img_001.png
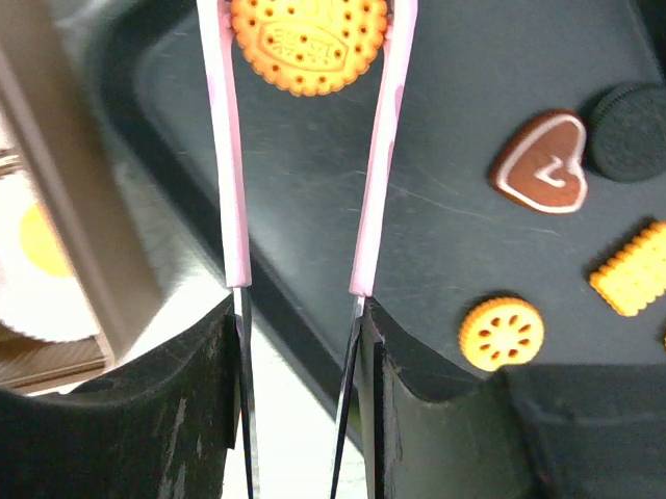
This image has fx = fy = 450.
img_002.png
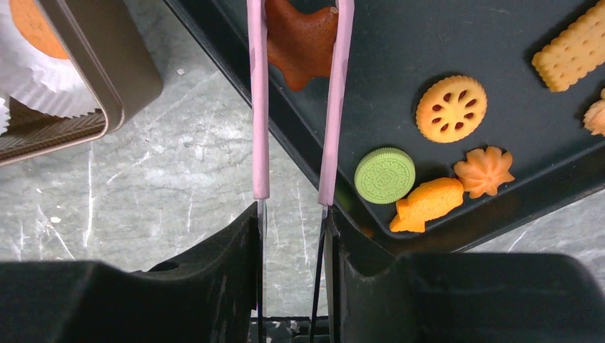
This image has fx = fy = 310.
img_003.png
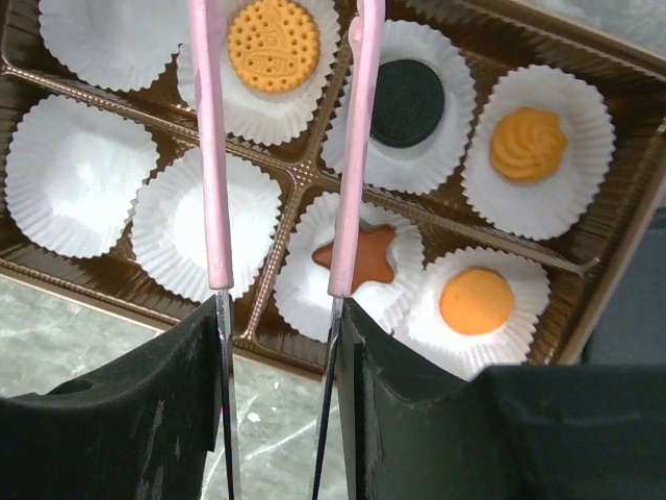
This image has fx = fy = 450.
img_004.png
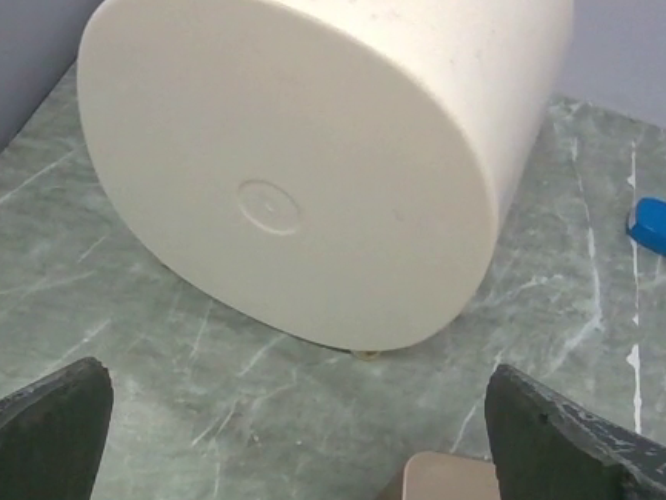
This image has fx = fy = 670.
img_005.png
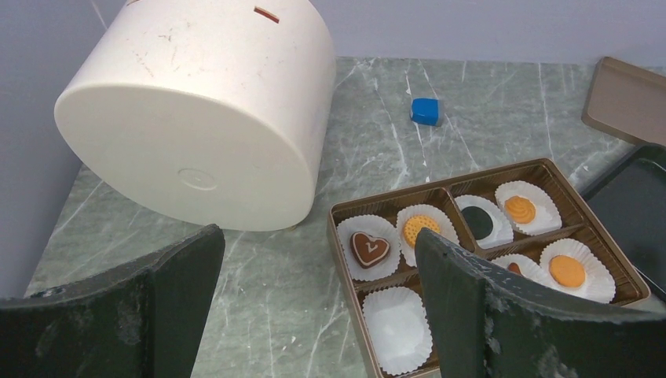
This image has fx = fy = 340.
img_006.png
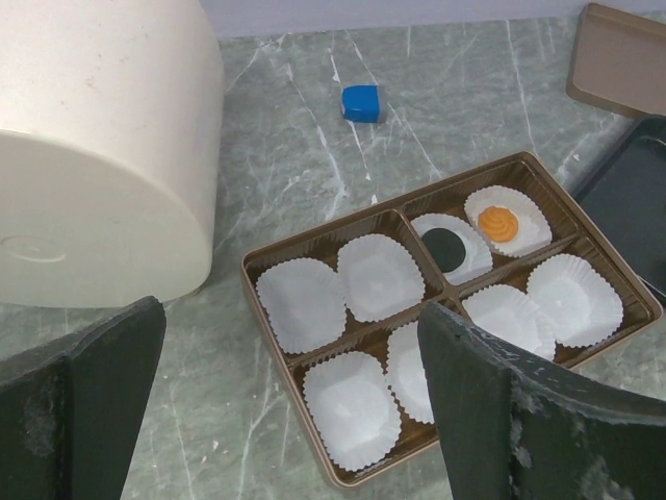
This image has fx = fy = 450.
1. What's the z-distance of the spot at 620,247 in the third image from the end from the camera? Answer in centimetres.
56.5
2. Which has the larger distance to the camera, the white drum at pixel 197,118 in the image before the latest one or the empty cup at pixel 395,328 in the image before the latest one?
empty cup
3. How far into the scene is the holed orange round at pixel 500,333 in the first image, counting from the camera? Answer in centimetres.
24.7
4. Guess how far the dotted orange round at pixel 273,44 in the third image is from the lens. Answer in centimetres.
23.6
